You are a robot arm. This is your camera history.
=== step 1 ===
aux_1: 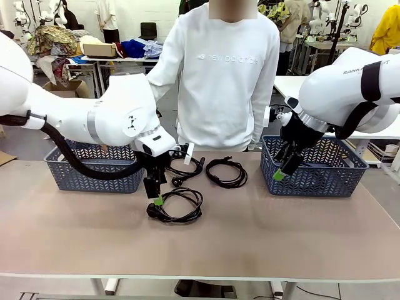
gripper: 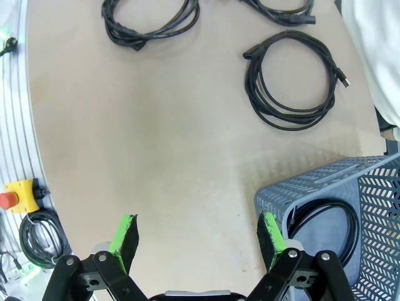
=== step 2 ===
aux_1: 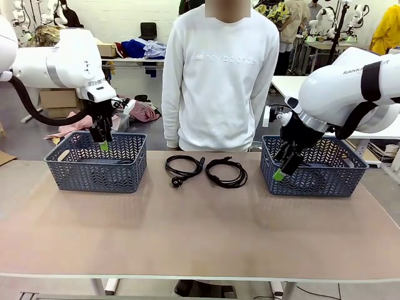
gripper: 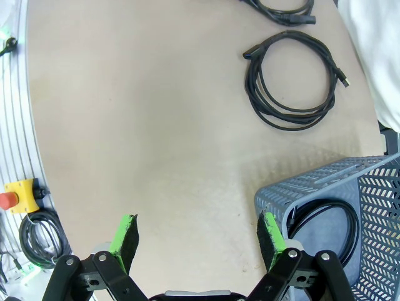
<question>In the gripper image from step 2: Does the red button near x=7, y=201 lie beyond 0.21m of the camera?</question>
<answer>Yep.</answer>
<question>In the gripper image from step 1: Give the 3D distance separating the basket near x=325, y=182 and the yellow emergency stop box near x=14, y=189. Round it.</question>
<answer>I'd say 0.58m.</answer>
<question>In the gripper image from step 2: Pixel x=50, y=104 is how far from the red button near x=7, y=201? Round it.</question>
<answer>About 0.24m.</answer>
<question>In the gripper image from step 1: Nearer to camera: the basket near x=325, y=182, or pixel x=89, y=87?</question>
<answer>It looks like the basket near x=325, y=182 is nearer.</answer>
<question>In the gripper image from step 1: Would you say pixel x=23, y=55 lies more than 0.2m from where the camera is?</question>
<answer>Yep.</answer>
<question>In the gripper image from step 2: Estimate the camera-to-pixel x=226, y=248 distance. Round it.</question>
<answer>It's roughly 0.33m from the lens.</answer>
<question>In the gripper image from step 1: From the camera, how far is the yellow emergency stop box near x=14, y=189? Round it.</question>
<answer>Somewhere near 0.38m.</answer>
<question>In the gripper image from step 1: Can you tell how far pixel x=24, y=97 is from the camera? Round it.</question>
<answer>0.43m.</answer>
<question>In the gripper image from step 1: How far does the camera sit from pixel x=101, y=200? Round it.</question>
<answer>Depth: 0.31m.</answer>
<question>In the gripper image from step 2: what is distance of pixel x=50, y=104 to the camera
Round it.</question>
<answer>It's about 0.30m away.</answer>
